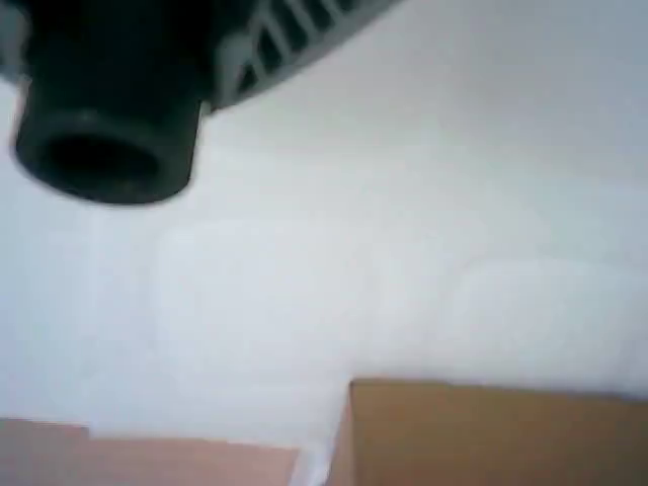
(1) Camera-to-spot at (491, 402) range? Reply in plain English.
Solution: The camera sees the spot at (491, 402) at a depth of 18 cm.
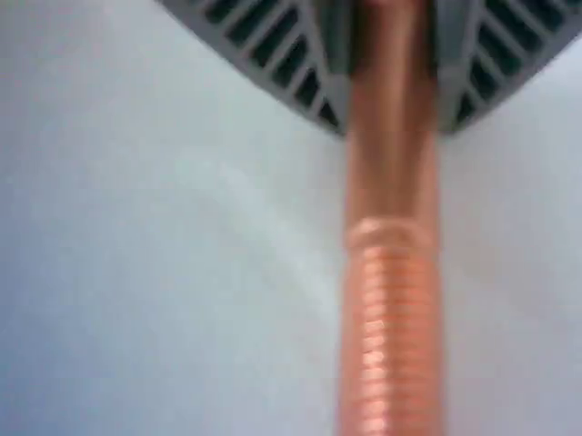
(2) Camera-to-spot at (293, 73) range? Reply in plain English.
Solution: The camera sees the spot at (293, 73) at a depth of 8 cm.
